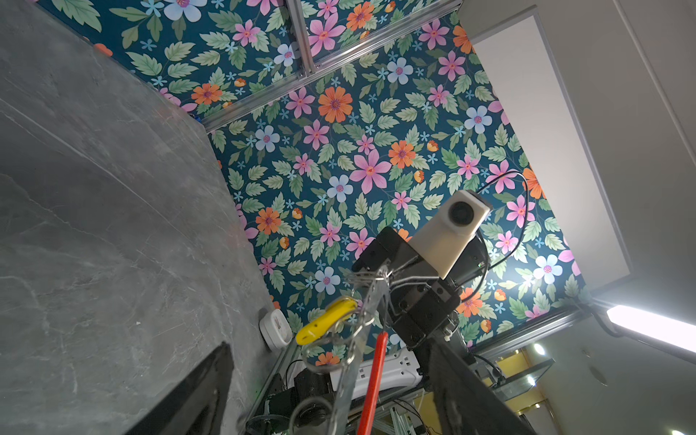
Depth reading at the surface at [421, 258], in cm? Just the number.
24.4
The surface at [504, 123] and the surface at [547, 141]: distance, in cm? Just the number.
21.1
What's the distance from my viewpoint to the surface at [179, 45], in cm? Just the number.
56.2
What's the length of the vector from the surface at [186, 360] to the surface at [179, 45], in cm? Just the number.
62.5
In terms of depth, which comes first from the camera: the surface at [504, 123] or the surface at [186, 360]?
surface at [186, 360]
Ranking the surface at [547, 141] and the surface at [211, 39] by distance from the camera, which comes out farther?
surface at [547, 141]
Depth estimate for the surface at [411, 103], please. Measure in cm. Just the number.
82.5
Between the surface at [411, 103] and the surface at [211, 39], what's the distance, in cm? Just the number.
60.7
